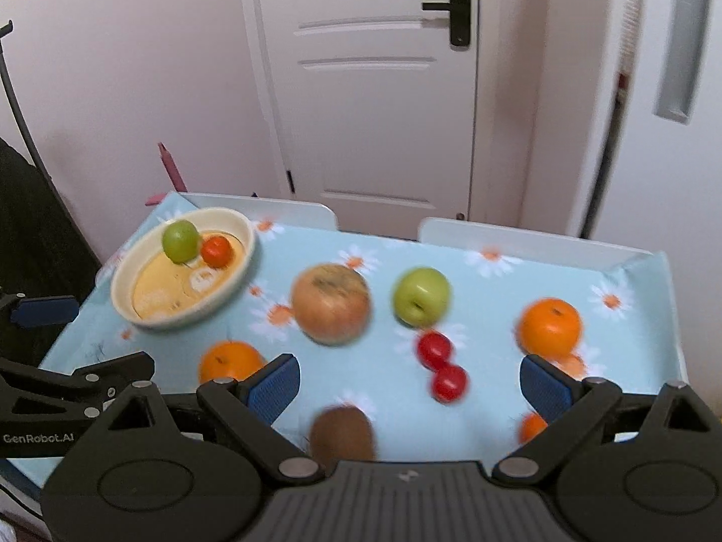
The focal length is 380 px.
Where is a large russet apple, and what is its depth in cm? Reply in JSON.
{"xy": [329, 304], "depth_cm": 30.0}
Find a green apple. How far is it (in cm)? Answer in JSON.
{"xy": [422, 297], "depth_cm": 32.5}
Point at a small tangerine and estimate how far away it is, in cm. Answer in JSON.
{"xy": [216, 251], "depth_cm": 39.7}
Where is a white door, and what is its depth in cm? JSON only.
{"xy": [371, 86], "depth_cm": 117.3}
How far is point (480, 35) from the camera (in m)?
0.961
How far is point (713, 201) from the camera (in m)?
0.358
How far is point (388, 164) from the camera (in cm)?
137.9
